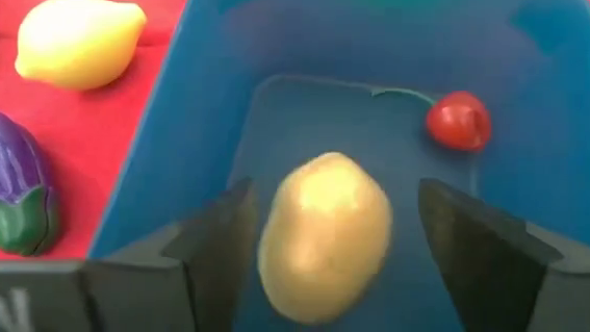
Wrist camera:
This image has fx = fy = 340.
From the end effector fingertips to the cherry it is 7.0 centimetres.
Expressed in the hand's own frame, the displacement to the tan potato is 0.3 centimetres left, 0.7 centimetres down and 0.7 centimetres back.
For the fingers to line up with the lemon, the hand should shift 11.3 centimetres left.
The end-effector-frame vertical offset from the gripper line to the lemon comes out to 4.5 centimetres up.
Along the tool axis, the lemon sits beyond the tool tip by 6.6 centimetres.
